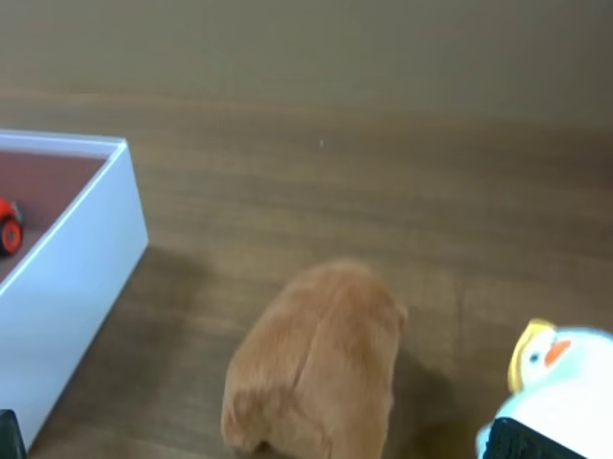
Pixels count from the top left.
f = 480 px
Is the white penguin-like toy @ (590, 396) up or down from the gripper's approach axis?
down

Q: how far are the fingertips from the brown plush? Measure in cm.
roughly 10.8 cm

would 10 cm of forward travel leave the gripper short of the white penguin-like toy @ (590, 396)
no

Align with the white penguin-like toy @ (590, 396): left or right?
right

